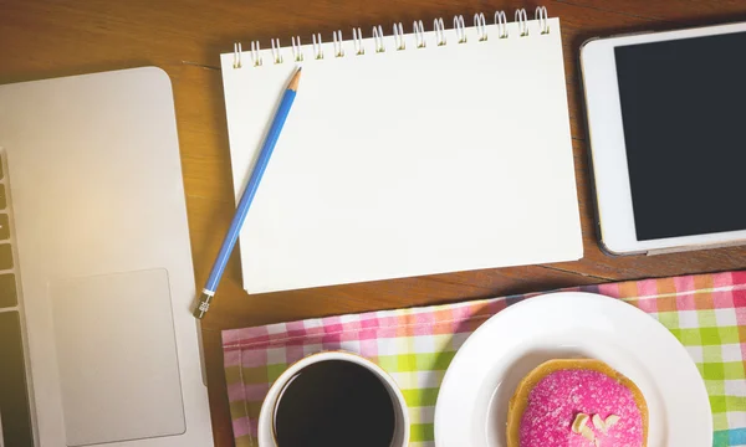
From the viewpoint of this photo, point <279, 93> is 66.0cm away.
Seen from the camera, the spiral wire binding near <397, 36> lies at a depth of 66.1cm.
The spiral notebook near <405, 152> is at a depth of 66.1cm.
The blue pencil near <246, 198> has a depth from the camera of 65.3cm.
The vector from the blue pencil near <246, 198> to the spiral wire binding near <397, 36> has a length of 14.0cm.
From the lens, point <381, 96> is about 66.1cm away.
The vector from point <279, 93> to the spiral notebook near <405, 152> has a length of 8.8cm.
